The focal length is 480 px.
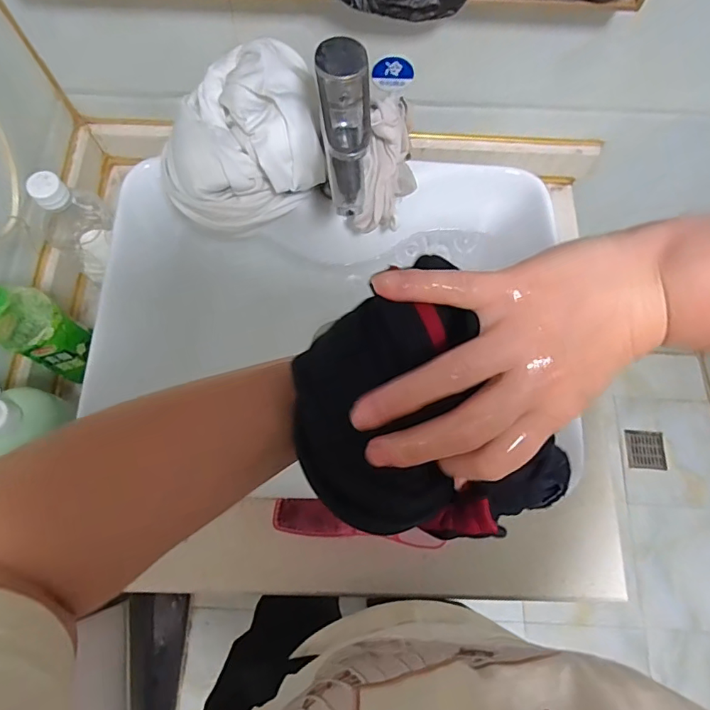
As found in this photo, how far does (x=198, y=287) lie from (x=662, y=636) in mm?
1354

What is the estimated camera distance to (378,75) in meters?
0.563

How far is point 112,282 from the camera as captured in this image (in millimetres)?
489

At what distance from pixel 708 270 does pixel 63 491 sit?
28.0 centimetres

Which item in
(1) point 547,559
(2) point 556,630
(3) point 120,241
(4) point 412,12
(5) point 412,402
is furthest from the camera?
(2) point 556,630

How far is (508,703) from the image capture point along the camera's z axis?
0.184 metres

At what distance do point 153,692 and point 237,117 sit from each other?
1.217m

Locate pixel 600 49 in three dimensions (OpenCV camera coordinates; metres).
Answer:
(0.272, -0.339, 0.537)

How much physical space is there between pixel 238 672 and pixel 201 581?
170 mm

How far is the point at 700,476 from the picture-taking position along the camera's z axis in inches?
52.35

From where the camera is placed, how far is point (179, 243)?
0.533m

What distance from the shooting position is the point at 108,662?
3.244ft

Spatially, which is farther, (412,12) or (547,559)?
(547,559)

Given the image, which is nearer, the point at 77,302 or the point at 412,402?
the point at 412,402

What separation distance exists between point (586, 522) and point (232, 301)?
49.5 centimetres

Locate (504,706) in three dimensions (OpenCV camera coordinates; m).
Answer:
(0.057, 0.133, 0.184)

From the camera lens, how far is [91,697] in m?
0.923

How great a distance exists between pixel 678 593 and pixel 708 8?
124.2 cm

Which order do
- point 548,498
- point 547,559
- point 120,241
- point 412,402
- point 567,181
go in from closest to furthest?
point 412,402, point 548,498, point 120,241, point 547,559, point 567,181

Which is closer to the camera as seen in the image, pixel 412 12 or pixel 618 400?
pixel 412 12

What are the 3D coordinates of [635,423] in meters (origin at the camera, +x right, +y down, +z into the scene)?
(0.790, 0.193, 1.363)

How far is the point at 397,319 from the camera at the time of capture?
0.217m

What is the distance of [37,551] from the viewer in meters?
0.185
